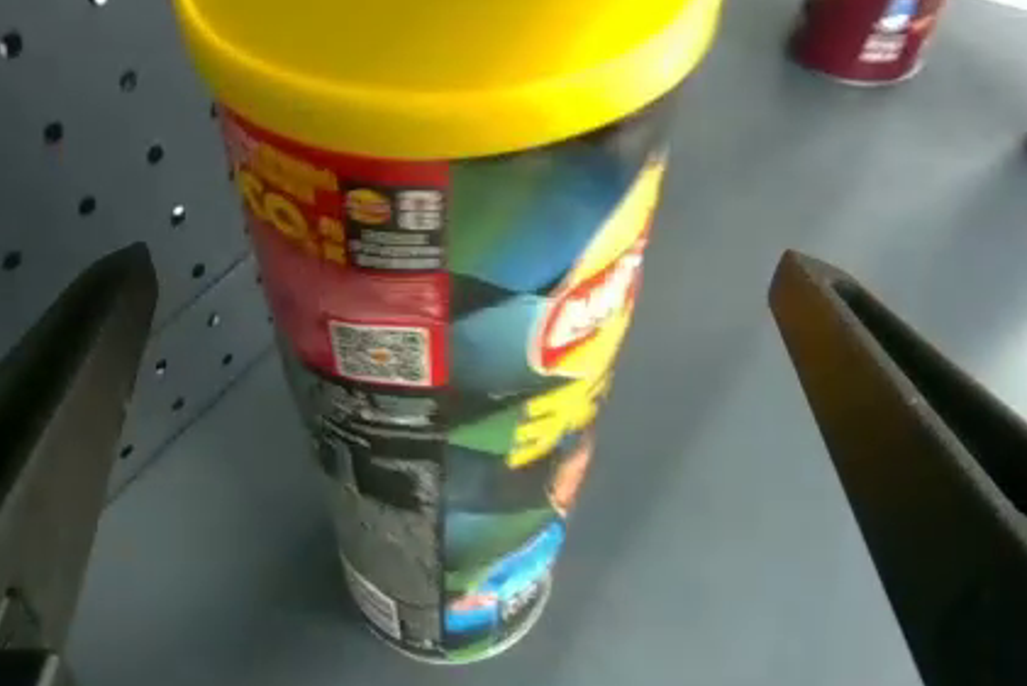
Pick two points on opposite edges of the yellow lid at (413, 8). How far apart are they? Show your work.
True span ≈ 6.5 cm
Edges: (176, 8), (718, 8)
Span in the image = 718 - 176 = 542 px
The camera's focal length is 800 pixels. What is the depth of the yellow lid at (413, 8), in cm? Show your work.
Depth = focal length * true span / span in the image = 800 * 6.5 / 542 = 9.6 cm
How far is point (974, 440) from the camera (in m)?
0.090
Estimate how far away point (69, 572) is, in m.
0.092
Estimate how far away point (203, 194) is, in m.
0.250
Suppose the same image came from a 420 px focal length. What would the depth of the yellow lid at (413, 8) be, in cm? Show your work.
Depth = focal length * true span / span in the image = 420 * 6.5 / 542 = 5.0 cm
